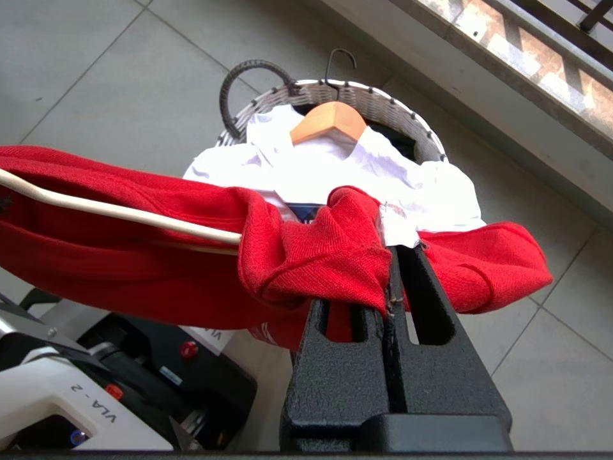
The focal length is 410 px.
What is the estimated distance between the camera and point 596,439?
33.74 inches

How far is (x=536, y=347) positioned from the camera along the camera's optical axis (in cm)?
89.4

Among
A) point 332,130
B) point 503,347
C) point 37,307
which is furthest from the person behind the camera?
point 503,347

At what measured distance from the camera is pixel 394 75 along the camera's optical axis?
1.00m

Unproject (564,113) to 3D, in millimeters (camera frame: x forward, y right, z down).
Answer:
(699, 455, -206)

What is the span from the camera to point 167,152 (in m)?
1.03

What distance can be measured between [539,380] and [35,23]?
150.9 cm

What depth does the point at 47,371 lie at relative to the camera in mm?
462

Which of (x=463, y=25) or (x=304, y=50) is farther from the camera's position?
(x=304, y=50)

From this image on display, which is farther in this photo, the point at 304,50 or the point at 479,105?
the point at 304,50

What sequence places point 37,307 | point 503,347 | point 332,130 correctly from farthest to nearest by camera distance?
point 503,347
point 37,307
point 332,130

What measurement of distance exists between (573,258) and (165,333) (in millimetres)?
886

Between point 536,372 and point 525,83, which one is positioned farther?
point 536,372

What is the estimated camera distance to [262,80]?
1.03m

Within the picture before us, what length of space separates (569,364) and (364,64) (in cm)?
85.0

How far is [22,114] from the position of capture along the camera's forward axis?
3.531 feet

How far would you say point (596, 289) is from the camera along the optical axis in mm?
901

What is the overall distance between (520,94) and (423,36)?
22.2 cm

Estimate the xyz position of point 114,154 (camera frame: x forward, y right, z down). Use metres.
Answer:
(1.040, -0.464, -0.184)

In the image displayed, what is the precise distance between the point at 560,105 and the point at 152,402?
789 mm

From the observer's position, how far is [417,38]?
0.83m

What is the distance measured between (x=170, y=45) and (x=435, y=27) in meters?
0.67

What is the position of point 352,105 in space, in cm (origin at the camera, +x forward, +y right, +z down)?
(69.2, 7.9, -21.0)
